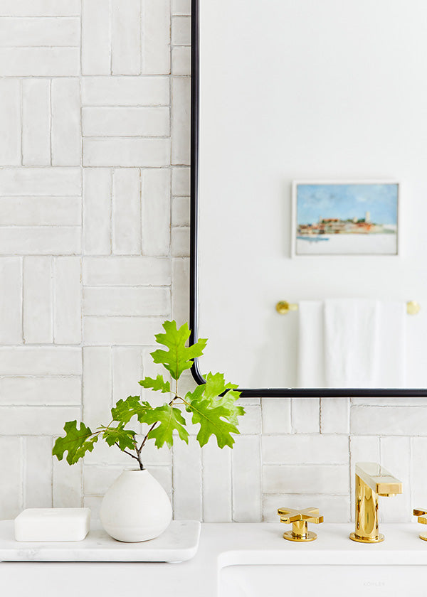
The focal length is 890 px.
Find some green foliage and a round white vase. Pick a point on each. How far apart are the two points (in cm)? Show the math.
Green foliage: pixel (165, 416), depth ≈ 130.8 cm
Round white vase: pixel (135, 507), depth ≈ 134.8 cm
Difference in the image plane ≈ 15.0 cm
Depth difference = 134.8 − 130.8 = 4.0 cm
Distance = √(difference in the image plane² + depth difference²) = √(15.0² + 4.0²) = 15.5 cm
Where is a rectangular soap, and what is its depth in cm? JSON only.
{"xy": [53, 524], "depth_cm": 135.8}
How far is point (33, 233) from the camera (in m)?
1.507
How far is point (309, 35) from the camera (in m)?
1.484
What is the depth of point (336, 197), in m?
1.478
